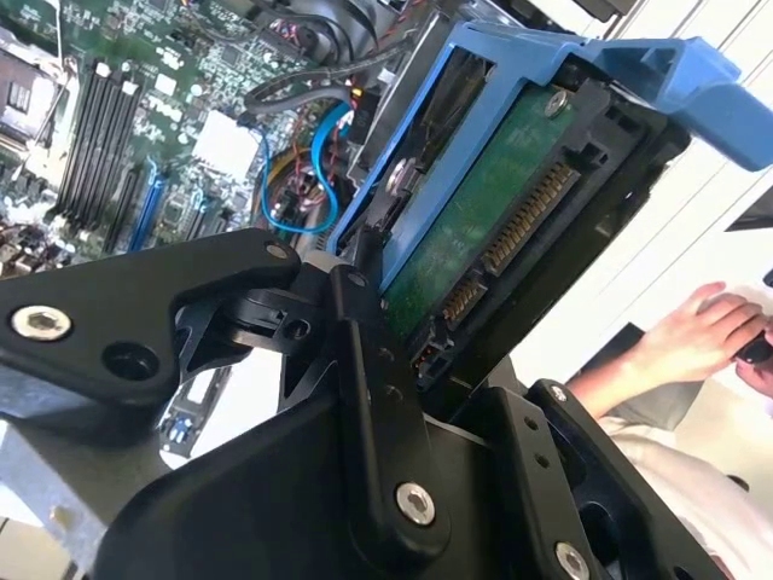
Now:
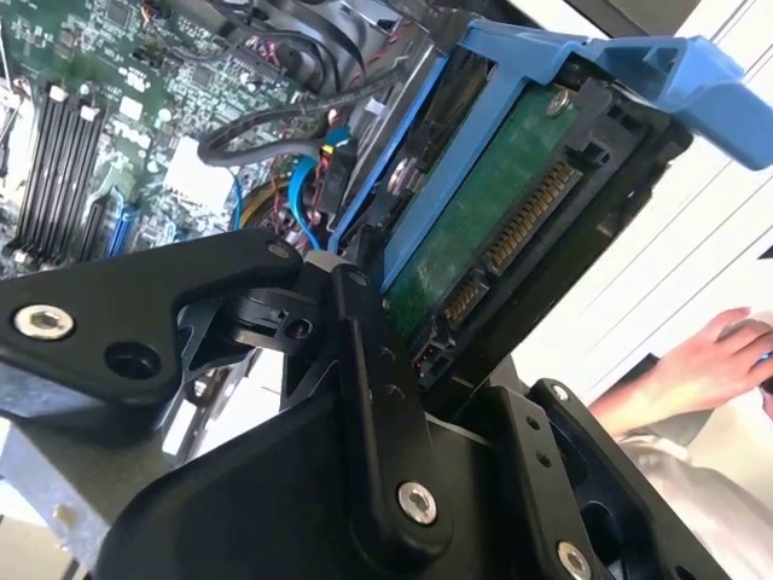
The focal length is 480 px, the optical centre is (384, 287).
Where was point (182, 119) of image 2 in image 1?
[211, 94]
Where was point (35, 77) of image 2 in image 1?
[82, 56]
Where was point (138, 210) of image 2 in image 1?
[167, 179]
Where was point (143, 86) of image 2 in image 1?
[177, 64]
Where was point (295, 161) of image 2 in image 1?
[312, 131]
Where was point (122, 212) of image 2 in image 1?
[155, 179]
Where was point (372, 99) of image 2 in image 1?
[384, 69]
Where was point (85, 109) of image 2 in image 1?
[126, 84]
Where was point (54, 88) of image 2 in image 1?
[101, 65]
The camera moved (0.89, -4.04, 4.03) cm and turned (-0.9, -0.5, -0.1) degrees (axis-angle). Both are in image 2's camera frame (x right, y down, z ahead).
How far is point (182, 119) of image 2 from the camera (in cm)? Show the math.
Same point in image 1: (211, 94)
Lens distortion: small
With the camera's turn undone = (211, 94) rotated by (0.9, 0.5, 0.1) degrees = (215, 86)
Shift in x = 215 − 182 = 33 px
Pixels from centre = 215 − 384 = -169 px
Depth = (focal length × move right − pixels from centre × move ahead) / shift = (480 × 0.89 − (-169) × 4.03) / 33 = (427.2 − (-681.07)) / 33 = 1108.27 / 33 = 33.6 cm
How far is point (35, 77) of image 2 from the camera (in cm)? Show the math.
Same point in image 1: (82, 56)
Lens distortion: small
With the camera's turn undone = (82, 56) rotated by (0.9, 0.5, 0.1) degrees = (86, 47)
Shift in x = 86 − 35 = 51 px
Pixels from centre = 86 − 384 = -298 px
Depth = (focal length × move right − pixels from centre × move ahead) / shift = (480 × 0.89 − (-298) × 4.03) / 51 = (427.2 − (-1200.94)) / 51 = 1628.14 / 51 = 31.9 cm
